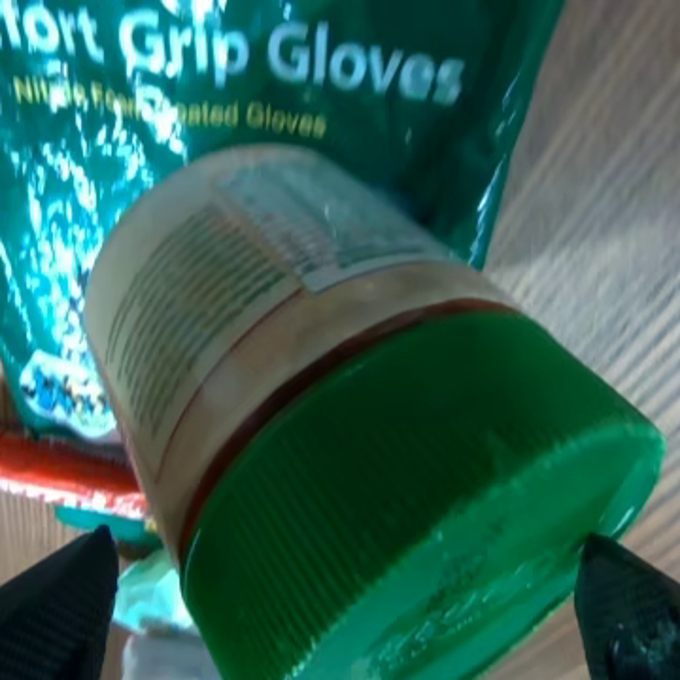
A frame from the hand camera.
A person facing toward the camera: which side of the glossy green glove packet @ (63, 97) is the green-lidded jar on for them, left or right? left
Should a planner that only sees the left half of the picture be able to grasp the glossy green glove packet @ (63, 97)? yes
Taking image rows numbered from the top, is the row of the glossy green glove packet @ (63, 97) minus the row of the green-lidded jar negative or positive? negative
